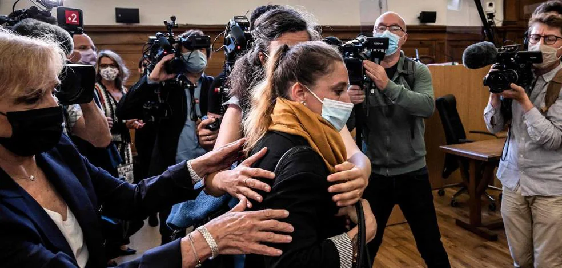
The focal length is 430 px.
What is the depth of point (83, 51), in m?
2.670
